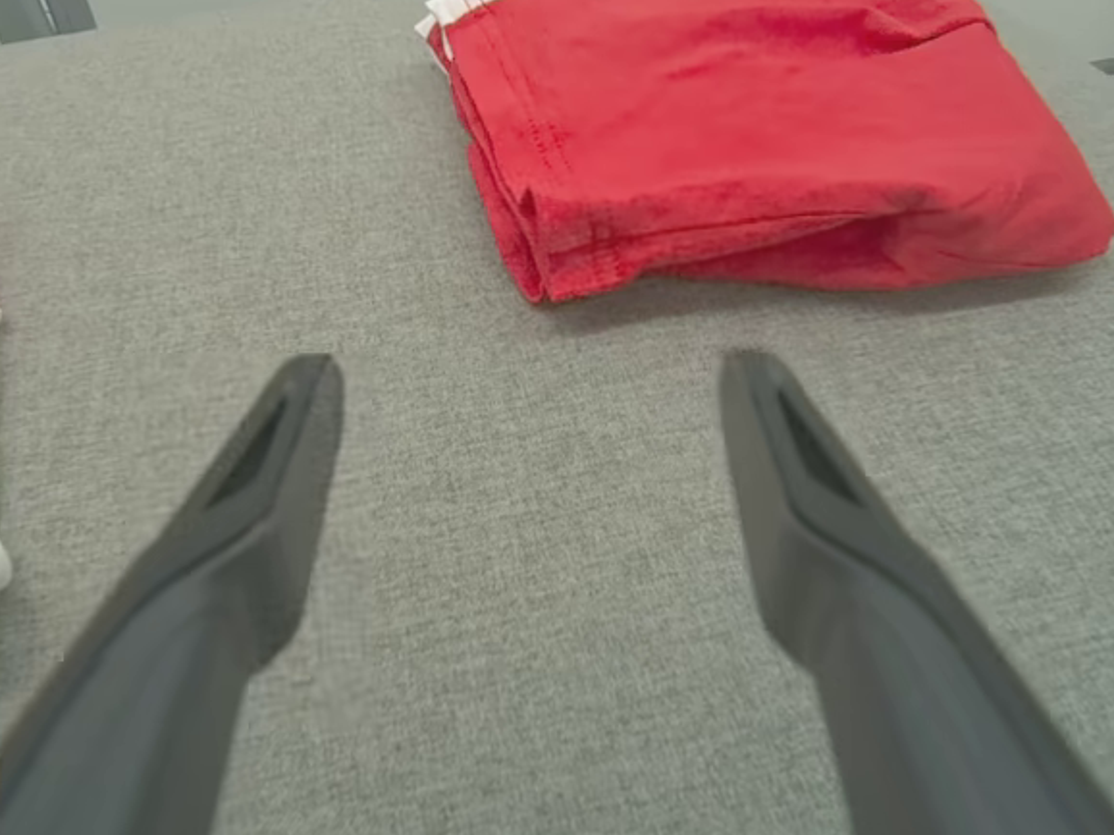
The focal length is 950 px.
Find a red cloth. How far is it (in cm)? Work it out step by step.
Position in the image: (766, 120)
Opposite edges: (470, 137), (1052, 117)
Span in the image = √((1052 - 470)² + (137 - 117)²) = 582 px
Physical span ≈ 15.9 cm
Depth = focal length × physical span / span in the image = 950 × 15.9 / 582 = 26.0 cm
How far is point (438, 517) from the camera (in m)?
0.207
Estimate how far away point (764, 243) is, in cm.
23.2
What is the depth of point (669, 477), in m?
0.212
